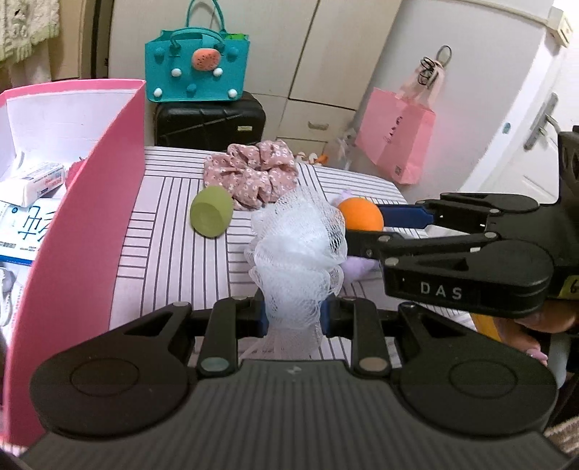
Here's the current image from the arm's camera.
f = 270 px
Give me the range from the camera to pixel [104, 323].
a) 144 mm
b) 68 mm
a
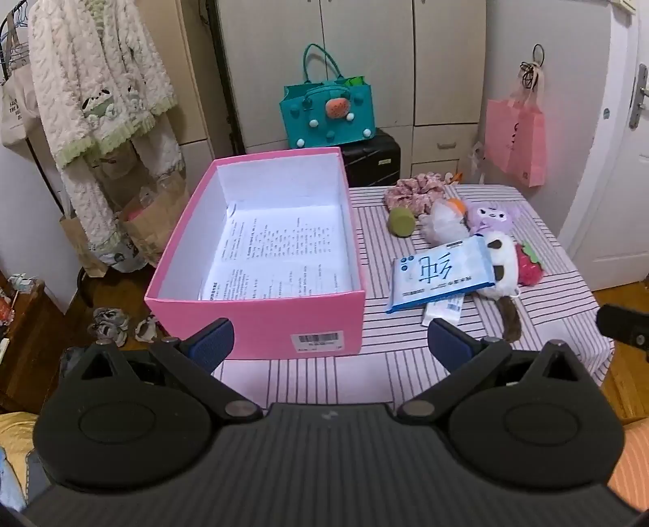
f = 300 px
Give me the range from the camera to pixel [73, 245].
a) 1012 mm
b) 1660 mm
a
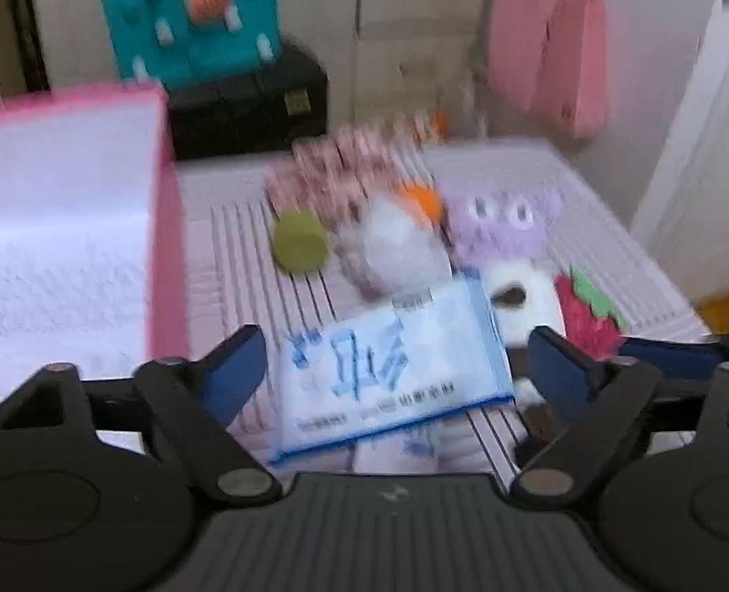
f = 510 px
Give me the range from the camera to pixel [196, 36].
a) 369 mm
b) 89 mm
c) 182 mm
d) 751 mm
d
